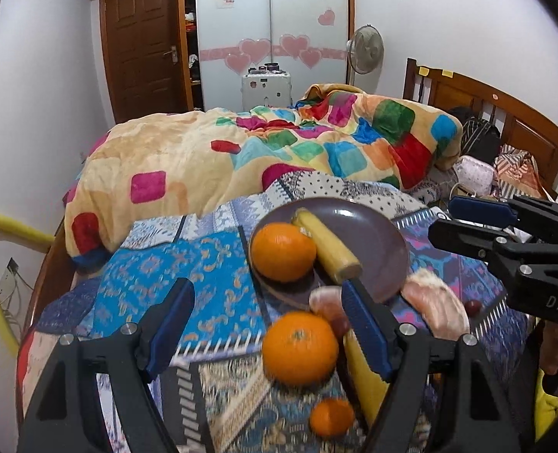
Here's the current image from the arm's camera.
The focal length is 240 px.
In this image, the depth of the purple plate at (x=379, y=232) is roughly 301 millimeters.
The camera sees the patterned blue cloth at (x=175, y=264) at a depth of 277 millimeters.
Between the pink peeled pomelo segment at (x=436, y=304) and the patterned blue cloth at (x=175, y=264), the distance is 310 millimeters.
